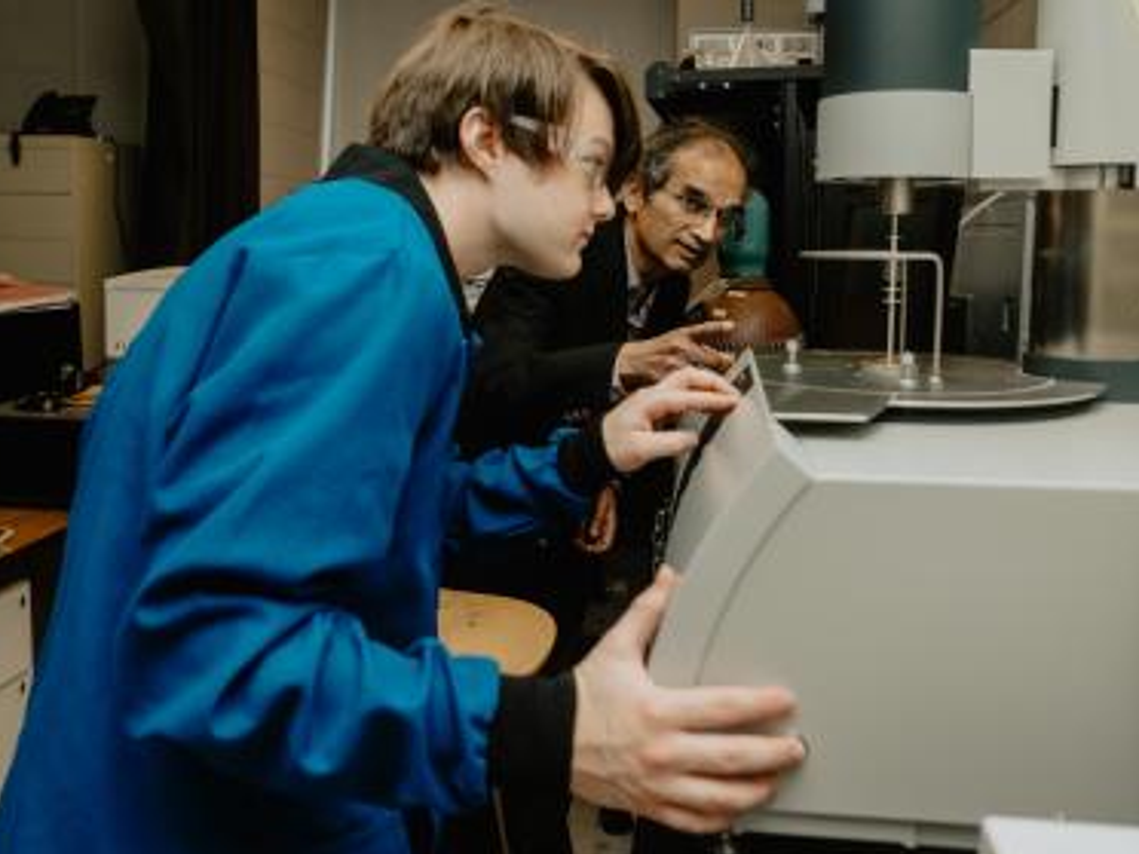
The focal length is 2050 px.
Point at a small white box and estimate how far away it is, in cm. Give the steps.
Position in the image: (133, 304)
Endpoints: (105, 356), (160, 267)
Size in the image = √((160 − 105)² + (356 − 267)²) = 105 px
Real size ≈ 21.5 cm
Distance from the camera = focal length × real size / size in the image = 2050 × 21.5 / 105 = 419.8 cm
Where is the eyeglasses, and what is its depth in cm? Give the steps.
Position in the image: (574, 154)
Endpoints: (515, 114), (604, 176)
Size in the image = √((604 − 515)² + (176 − 114)²) = 108 px
Real size ≈ 11.6 cm
Distance from the camera = focal length × real size / size in the image = 2050 × 11.6 / 108 = 220.2 cm
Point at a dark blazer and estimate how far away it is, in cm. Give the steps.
Position in the image: (555, 344)
Endpoints: (460, 439), (626, 273)
Size in the image = √((626 − 460)² + (439 − 273)²) = 235 px
Real size ≈ 36.6 cm
Distance from the camera = focal length × real size / size in the image = 2050 × 36.6 / 235 = 319.3 cm
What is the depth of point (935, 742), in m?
1.888
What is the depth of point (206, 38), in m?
5.024
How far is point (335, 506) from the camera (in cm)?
191.4
